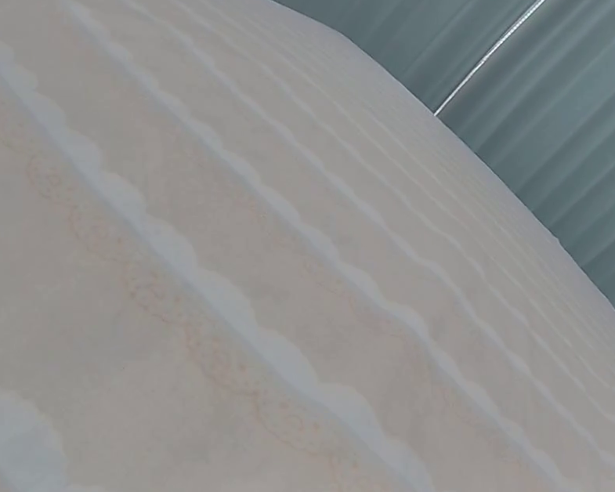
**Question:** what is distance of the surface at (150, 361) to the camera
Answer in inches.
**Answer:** The depth is 4.1 inches.

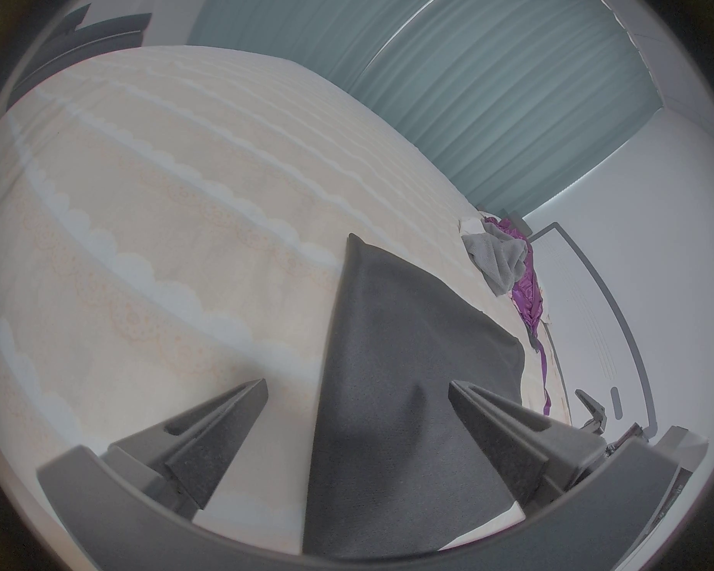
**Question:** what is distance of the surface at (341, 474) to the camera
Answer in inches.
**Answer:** The depth is 2.7 inches.

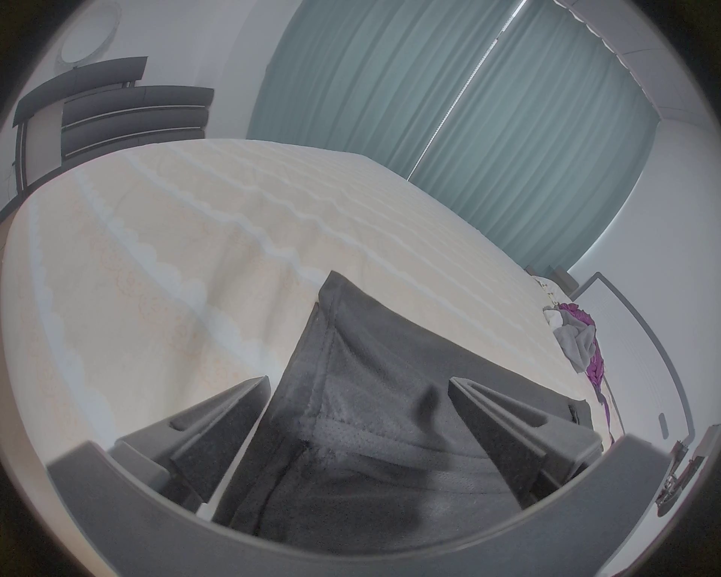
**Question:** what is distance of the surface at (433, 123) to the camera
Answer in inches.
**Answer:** The depth is 43.1 inches.

